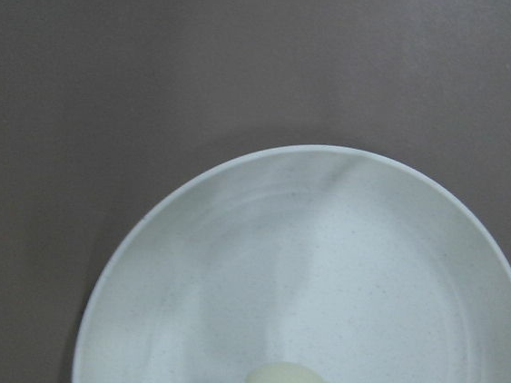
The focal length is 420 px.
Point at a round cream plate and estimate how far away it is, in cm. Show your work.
Pixel: (323, 258)
Opposite edges: (304, 145), (304, 364)
Size in pixels = 364 - 145 = 219 px
True size ~ 10.3 cm
Distance = focal length * true size / size in pixels = 420 * 10.3 / 219 = 19.8 cm
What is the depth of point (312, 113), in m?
0.213
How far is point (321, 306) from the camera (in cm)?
20.3
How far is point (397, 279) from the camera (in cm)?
20.5
